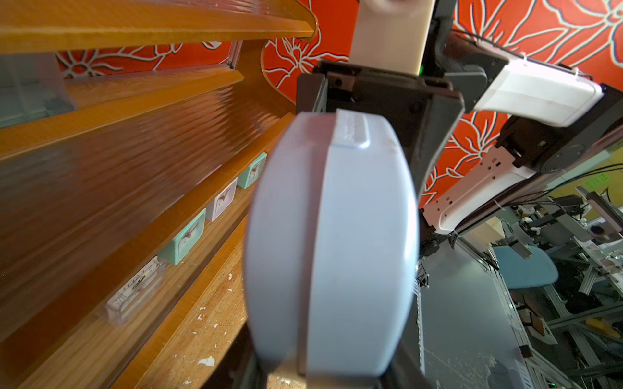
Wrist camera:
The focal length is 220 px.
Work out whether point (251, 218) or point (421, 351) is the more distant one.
point (421, 351)
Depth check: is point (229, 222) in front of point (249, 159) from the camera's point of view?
no
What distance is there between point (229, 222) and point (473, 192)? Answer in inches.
18.0
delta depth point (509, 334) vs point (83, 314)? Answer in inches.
20.2
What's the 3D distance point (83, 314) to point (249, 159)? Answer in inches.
7.8
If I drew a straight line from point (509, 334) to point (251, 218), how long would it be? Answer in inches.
36.3
